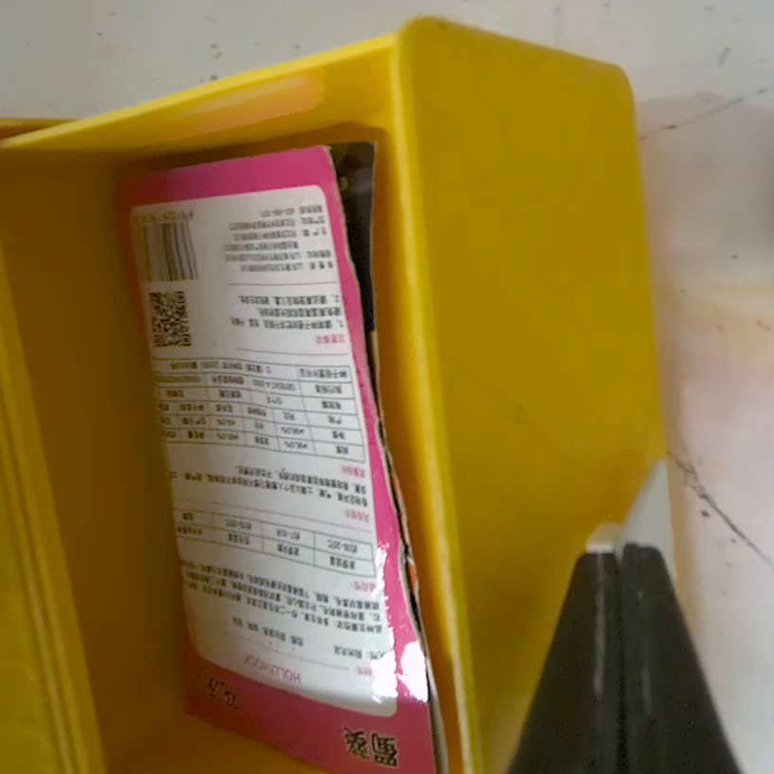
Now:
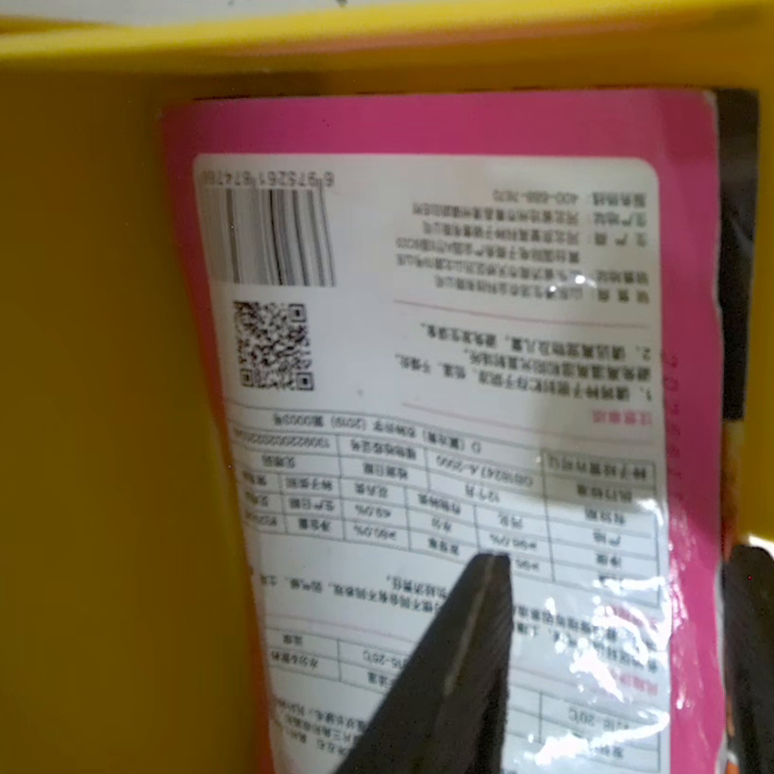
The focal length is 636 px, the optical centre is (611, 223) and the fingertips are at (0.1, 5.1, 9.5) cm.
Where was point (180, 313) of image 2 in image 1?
[128, 306]
